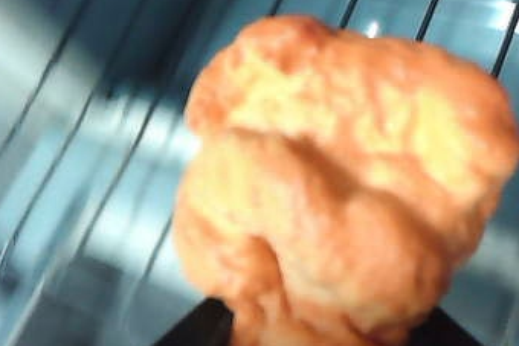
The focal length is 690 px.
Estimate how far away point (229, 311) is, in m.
0.11
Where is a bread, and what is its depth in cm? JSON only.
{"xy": [356, 159], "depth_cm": 9.5}
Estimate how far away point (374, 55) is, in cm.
10.0
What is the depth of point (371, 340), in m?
0.09
